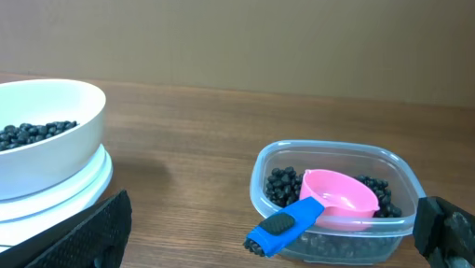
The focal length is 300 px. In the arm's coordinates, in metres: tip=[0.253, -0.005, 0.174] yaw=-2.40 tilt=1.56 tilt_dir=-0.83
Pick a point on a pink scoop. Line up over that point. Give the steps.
Pink scoop: at (346, 197)
Spot straight below the gripper: below the image
Offset right in the image ≈ 0.080 m
Offset up in the image ≈ 0.168 m
Image right, in the arm's axes = (cos(yaw), sin(yaw)) = (cos(-2.40), sin(-2.40)) = (-0.737, -0.675)
Image up, in the arm's axes = (-sin(yaw), cos(yaw)) = (0.675, -0.737)
Move = offset right × image right + offset up × image up = 0.080 × (-0.737, -0.675) + 0.168 × (0.675, -0.737) = (0.054, -0.178) m
Target = tip + move = (0.253, -0.005) + (0.054, -0.178) = (0.307, -0.183) m
Length of the move = √(0.054² + (-0.178)²) = 0.186 m
Already lined up (within 0.02 m)? 0.186 ≥ 0.02, so no
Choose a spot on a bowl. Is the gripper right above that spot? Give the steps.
Bowl: at (23, 169)
Spot straight below the gripper: below the image
Offset right in the image ≈ -0.214 m
Offset up in the image ≈ 0.138 m
Image right, in the arm's axes = (cos(yaw), sin(yaw)) = (cos(-2.40), sin(-2.40)) = (-0.737, -0.675)
Image up, in the arm's axes = (-sin(yaw), cos(yaw)) = (0.675, -0.737)
Move = offset right × image right + offset up × image up = -0.214 × (-0.737, -0.675) + 0.138 × (0.675, -0.737) = (0.251, 0.043) m
Target = tip + move = (0.253, -0.005) + (0.251, 0.043) = (0.504, 0.038) m
Length of the move = √(0.251² + 0.043²) = 0.255 m
Lined up (within 0.02 m)? 0.255 ≥ 0.02, so no
